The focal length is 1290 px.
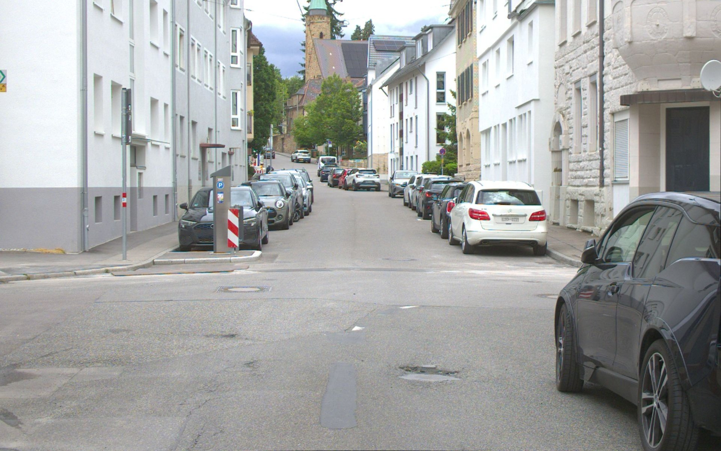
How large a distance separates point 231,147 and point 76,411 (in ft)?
151

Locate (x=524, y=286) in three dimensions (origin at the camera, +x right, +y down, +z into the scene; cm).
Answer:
(258, 102, 2003)

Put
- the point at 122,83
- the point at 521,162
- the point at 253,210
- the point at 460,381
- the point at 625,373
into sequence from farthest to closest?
1. the point at 521,162
2. the point at 122,83
3. the point at 253,210
4. the point at 460,381
5. the point at 625,373

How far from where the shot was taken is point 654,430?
753 cm

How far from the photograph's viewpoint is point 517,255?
2743 cm

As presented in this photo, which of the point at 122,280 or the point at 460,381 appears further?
the point at 122,280

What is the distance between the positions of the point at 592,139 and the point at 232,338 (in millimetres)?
22089

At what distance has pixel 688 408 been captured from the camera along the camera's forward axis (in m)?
7.02

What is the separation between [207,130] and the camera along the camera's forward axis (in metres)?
47.3

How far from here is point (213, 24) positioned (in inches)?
1909

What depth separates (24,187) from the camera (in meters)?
26.3

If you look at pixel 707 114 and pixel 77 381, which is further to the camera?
pixel 707 114

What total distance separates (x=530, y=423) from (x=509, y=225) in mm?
18239

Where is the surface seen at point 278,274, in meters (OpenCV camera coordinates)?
(-1.32, 0.89, 21.29)

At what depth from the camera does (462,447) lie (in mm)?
7871

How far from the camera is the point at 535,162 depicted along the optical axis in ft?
142

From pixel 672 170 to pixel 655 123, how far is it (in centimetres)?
104

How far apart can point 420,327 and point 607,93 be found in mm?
18716

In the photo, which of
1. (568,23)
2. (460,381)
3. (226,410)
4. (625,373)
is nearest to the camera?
(625,373)

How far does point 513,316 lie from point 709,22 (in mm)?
10768

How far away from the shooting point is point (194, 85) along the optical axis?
142 ft

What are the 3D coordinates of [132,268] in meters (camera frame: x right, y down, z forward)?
(-4.03, 0.83, 22.98)

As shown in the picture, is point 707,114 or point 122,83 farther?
point 122,83
